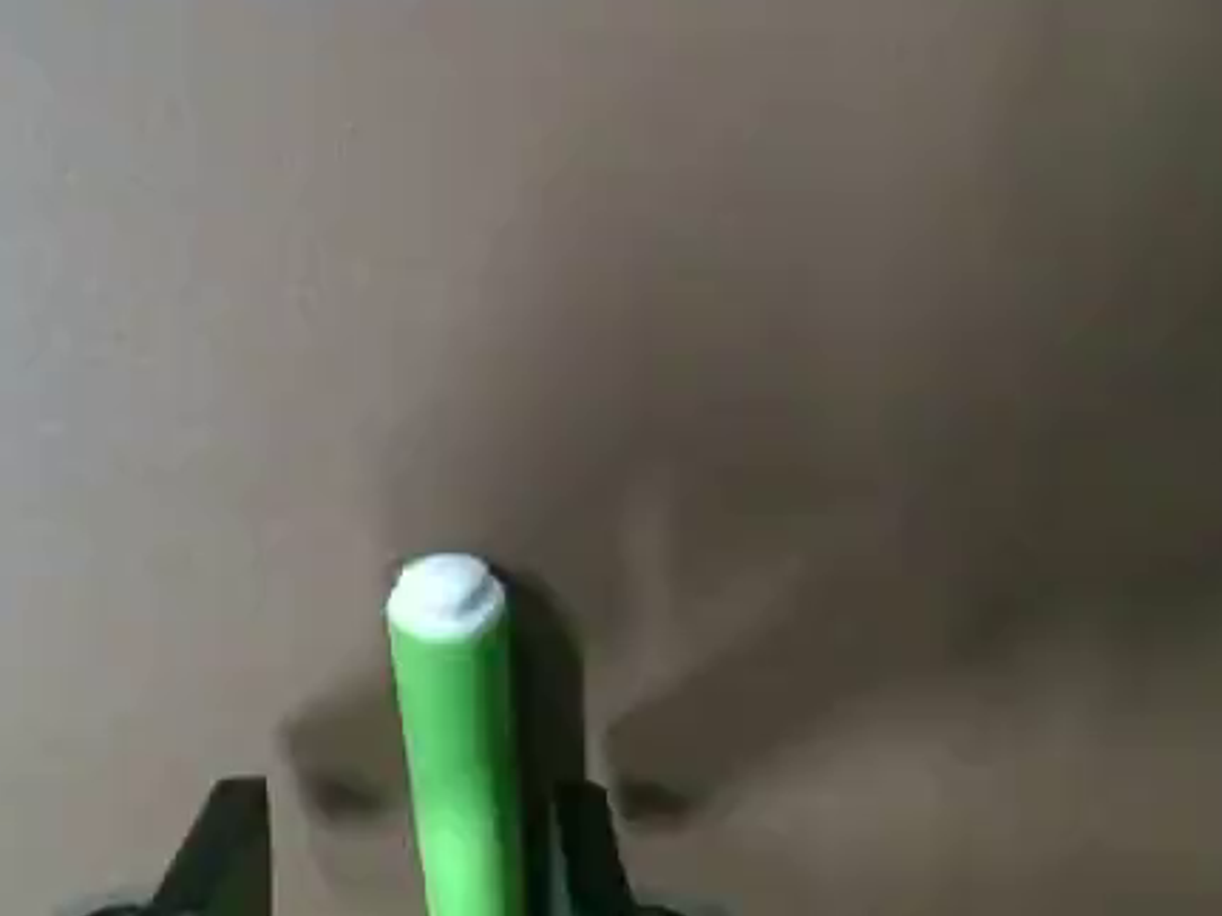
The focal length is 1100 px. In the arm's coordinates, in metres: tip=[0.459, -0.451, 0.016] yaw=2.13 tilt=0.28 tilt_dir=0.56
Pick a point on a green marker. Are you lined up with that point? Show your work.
Green marker: pixel (472, 812)
Spot straight below the gripper: (414, 828)
Offset right in the picture ≈ 0.008 m
Offset up in the picture ≈ 0.005 m
Picture right, in the arm's axes = (cos(yaw), sin(yaw)) = (cos(2.13), sin(2.13)) = (-0.531, 0.848)
Picture up, in the arm's axes = (-sin(yaw), cos(yaw)) = (-0.848, -0.531)
Move = offset right * picture right + offset up * picture up = 0.008 * (-0.531, 0.848) + 0.005 * (-0.848, -0.531) = (-0.008, 0.004) m
New position = tip + move = (0.459, -0.451) + (-0.008, 0.004) = (0.451, -0.447) m
Distance to move = sqrt((-0.008)^2 + 0.004^2) = 0.009 m
Lined up (within 0.02 m)? 0.009 < 0.02, so yes
